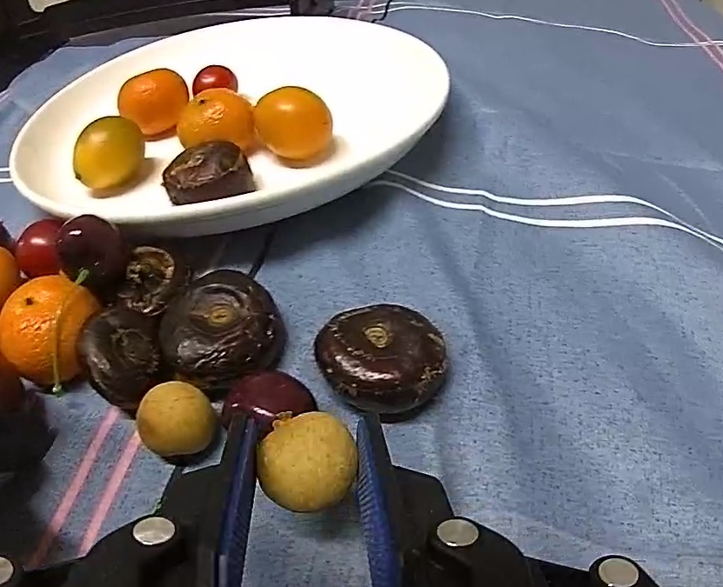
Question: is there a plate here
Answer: Yes

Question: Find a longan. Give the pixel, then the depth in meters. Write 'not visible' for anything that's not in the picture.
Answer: (306, 461), 0.113 m

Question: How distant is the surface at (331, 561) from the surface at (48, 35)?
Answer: 0.583 m

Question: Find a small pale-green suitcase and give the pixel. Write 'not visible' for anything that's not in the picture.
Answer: not visible

